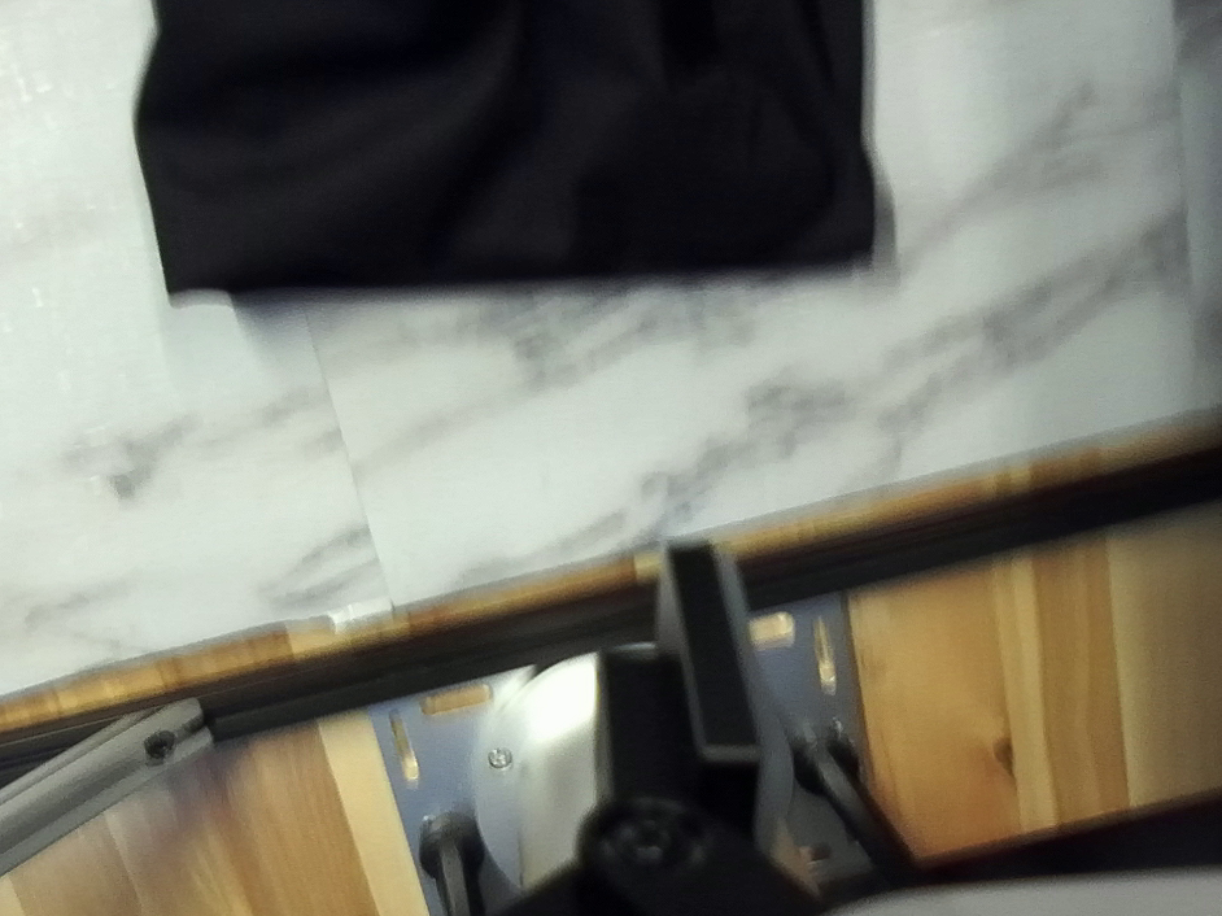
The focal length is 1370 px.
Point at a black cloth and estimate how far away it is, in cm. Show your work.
Position in the image: (506, 73)
Endpoints: (147, 76), (862, 65)
Apparent size = √((862 − 147)² + (76 − 65)²) = 715 px
Actual size ≈ 23.0 cm
Depth = focal length × actual size ÷ apparent size = 1370 × 23.0 ÷ 715 = 44.1 cm
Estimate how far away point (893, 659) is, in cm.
53.6
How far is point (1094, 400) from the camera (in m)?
0.499
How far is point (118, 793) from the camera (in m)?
0.483
